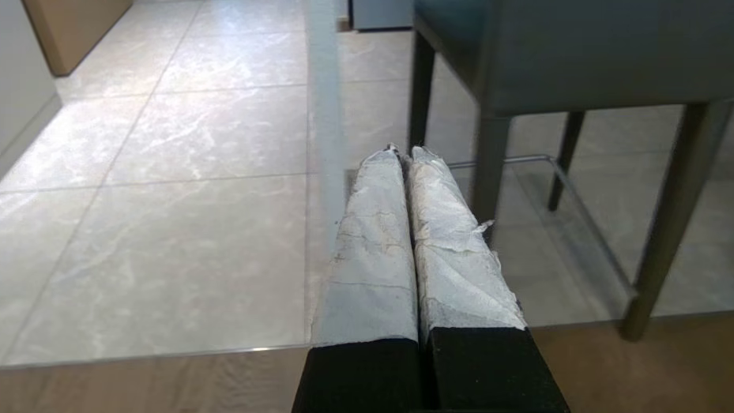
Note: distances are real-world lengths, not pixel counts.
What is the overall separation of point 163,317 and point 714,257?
125.6cm

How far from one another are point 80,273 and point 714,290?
143.3cm

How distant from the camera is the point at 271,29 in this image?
2407 millimetres

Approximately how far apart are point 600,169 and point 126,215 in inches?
52.30

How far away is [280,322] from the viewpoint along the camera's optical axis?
107.5 centimetres

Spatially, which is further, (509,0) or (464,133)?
(464,133)

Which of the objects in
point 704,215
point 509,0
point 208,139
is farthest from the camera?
point 208,139

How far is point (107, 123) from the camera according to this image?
173.3cm

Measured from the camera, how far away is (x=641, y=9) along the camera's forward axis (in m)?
0.611

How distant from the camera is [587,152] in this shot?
1572 millimetres

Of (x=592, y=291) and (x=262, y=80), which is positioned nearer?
(x=592, y=291)

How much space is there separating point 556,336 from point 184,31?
2.152m

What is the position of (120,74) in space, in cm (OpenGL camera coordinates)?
(-99.7, 53.3, -204.2)

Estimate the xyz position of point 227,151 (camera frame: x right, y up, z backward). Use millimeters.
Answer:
(-436, 171, -1593)

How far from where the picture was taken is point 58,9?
199.1 cm

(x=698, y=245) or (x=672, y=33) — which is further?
(x=698, y=245)

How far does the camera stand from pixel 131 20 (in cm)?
254.1

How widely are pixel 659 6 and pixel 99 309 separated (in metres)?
1.152

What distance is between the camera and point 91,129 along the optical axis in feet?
5.594

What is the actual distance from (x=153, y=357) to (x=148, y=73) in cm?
139.5

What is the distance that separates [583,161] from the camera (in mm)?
1527

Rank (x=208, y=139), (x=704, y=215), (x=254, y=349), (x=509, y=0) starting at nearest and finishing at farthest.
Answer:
(x=509, y=0)
(x=254, y=349)
(x=704, y=215)
(x=208, y=139)

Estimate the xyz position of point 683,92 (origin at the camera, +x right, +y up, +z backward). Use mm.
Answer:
(426, 153, -695)
